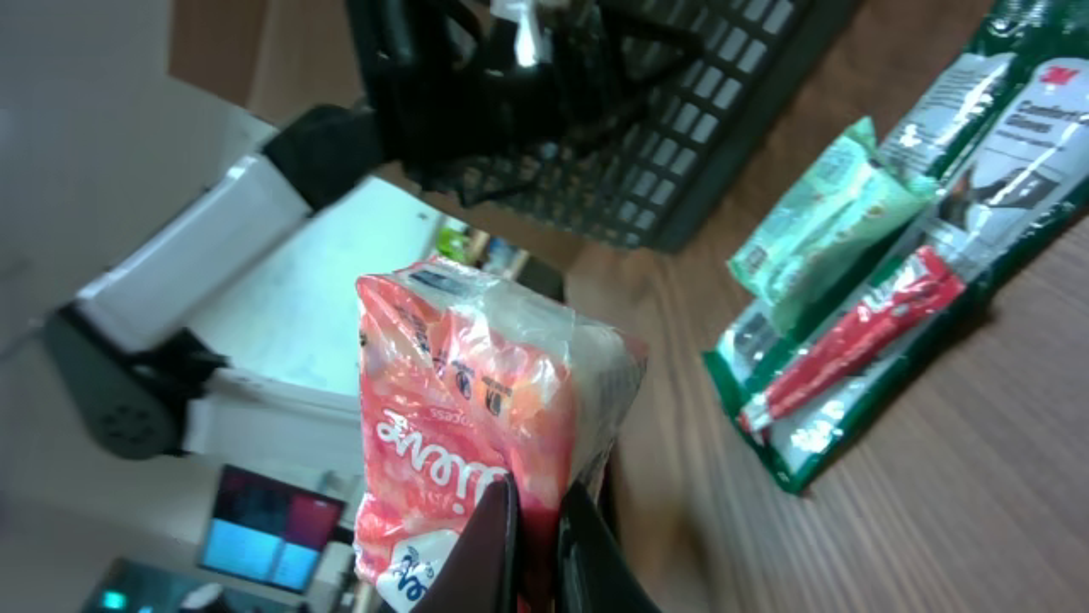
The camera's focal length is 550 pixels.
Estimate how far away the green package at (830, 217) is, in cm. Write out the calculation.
True size ≈ 10.6 cm
Endpoints: (751, 290), (886, 167)
Size in the image = √((886 − 751)² + (290 − 167)²) = 183 px
Depth = focal length × true size / size in the image = 550 × 10.6 / 183 = 31.9 cm
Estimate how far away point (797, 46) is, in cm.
48.8
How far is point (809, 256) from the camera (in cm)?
32.6
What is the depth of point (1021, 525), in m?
0.21
